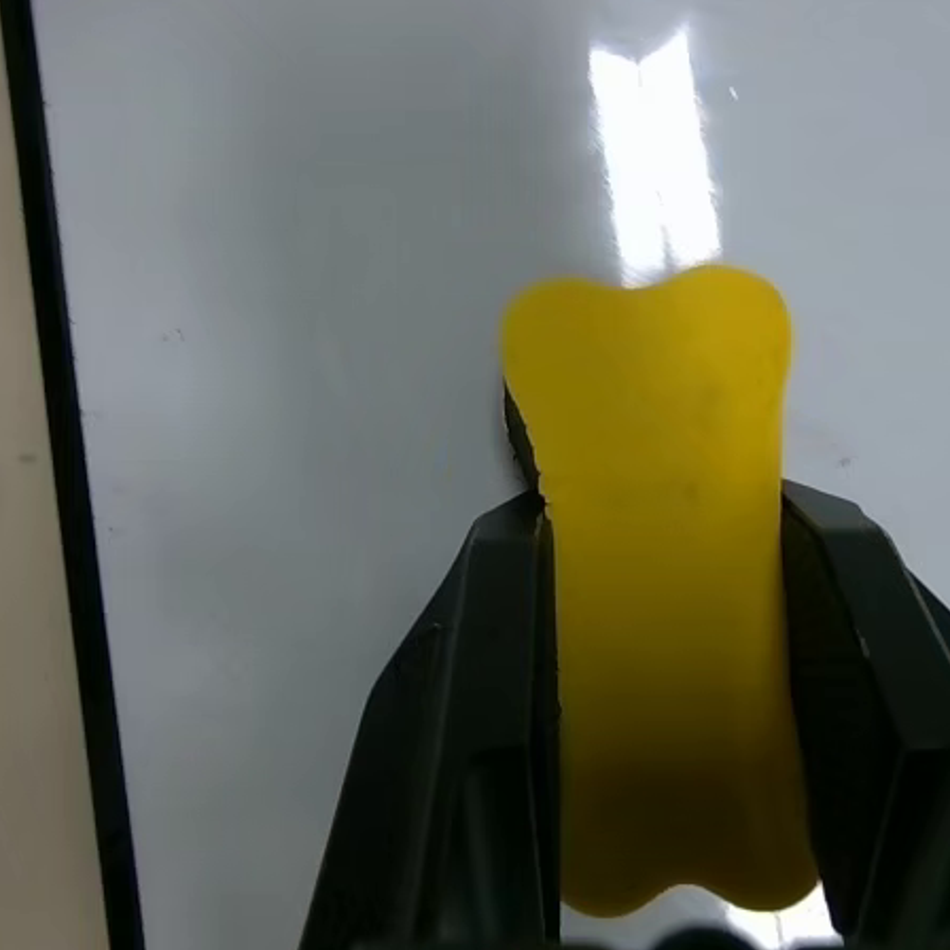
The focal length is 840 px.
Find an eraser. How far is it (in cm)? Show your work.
Location: (656, 573)
Opposite edges: (642, 286), (672, 887)
Size in the image = √((672 - 642)² + (887 - 286)²) = 602 px
Real size ≈ 6.1 cm
Depth = focal length × real size / size in the image = 840 × 6.1 / 602 = 8.5 cm
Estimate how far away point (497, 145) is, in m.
0.123
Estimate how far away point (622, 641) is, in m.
0.081
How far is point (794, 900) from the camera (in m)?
0.079
